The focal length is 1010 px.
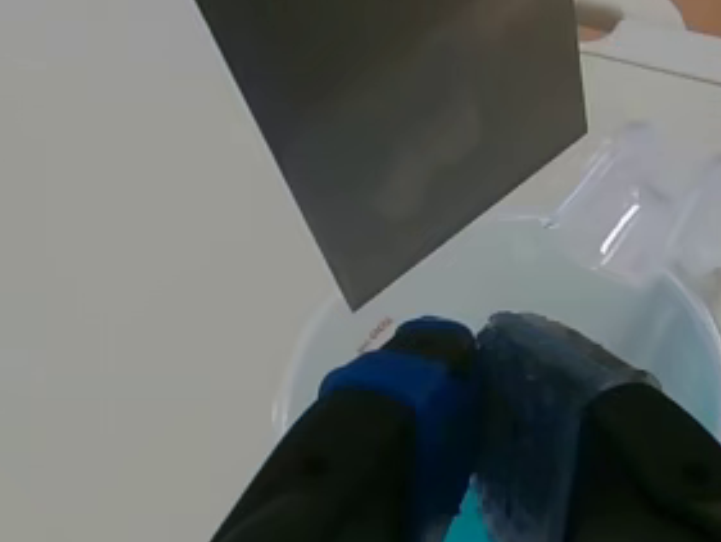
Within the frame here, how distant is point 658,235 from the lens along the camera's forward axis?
23.7cm

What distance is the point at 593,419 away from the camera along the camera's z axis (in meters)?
0.100

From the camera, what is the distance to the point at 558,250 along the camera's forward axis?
230mm

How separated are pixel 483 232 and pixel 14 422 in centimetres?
19.0

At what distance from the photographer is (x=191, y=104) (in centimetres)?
39.1

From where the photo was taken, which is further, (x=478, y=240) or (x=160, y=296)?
(x=160, y=296)

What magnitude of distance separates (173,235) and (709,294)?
182mm

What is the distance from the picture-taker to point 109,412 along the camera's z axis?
0.330 m

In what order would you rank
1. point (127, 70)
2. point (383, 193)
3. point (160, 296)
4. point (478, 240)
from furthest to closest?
point (127, 70)
point (160, 296)
point (478, 240)
point (383, 193)

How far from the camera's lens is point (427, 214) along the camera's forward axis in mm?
137

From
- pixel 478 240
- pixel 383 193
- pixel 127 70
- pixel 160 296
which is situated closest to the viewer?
pixel 383 193

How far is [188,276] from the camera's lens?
1.147ft

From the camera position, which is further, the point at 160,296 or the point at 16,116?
the point at 16,116

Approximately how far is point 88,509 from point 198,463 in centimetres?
3.8

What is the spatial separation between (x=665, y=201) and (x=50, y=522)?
0.209 metres

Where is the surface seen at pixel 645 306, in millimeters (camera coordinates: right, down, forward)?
(67, 9, 236)

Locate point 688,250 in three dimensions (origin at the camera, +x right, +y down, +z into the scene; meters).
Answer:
(0.098, -0.006, 0.300)

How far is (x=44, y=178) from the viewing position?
393mm

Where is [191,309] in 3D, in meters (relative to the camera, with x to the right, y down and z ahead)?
(-0.057, 0.013, 0.342)

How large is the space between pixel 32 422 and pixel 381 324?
0.501 feet

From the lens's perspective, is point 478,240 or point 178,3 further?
point 178,3

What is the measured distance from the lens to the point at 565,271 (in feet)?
0.771

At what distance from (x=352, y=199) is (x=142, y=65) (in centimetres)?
30.3
